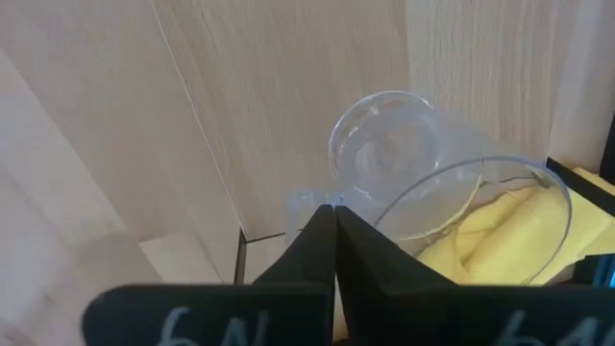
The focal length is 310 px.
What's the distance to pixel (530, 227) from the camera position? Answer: 26.5 cm
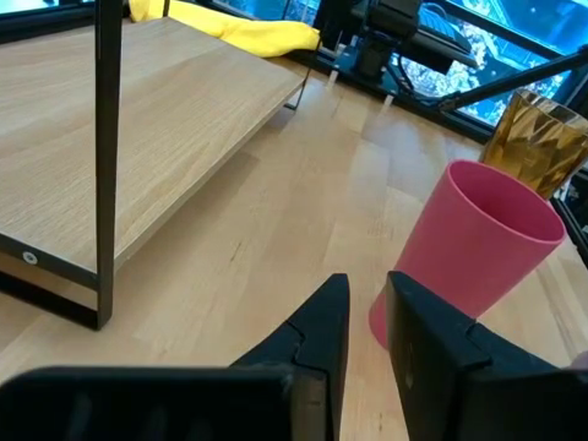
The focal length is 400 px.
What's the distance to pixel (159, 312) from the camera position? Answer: 25.5 cm
